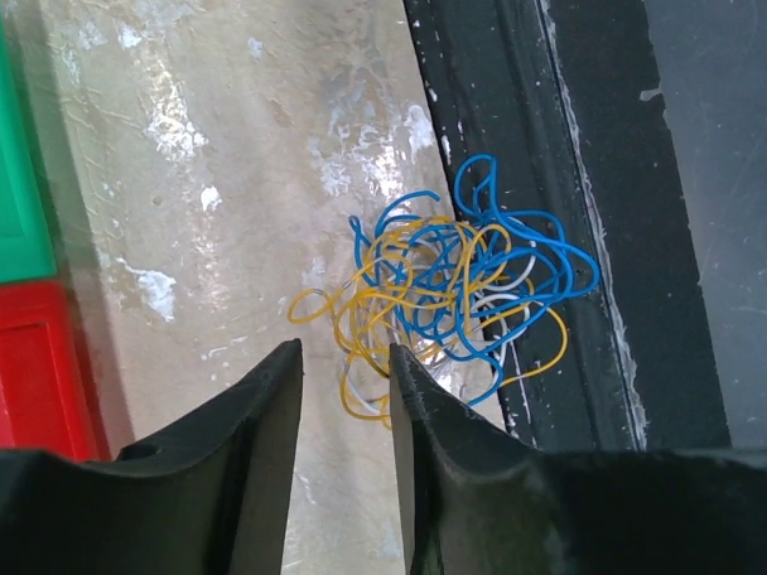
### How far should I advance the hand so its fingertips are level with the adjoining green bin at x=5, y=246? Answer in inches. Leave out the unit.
1.7

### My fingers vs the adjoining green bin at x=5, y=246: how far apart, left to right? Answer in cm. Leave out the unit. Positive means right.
-12.0

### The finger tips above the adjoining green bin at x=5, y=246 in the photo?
no

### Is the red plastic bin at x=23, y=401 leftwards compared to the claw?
yes

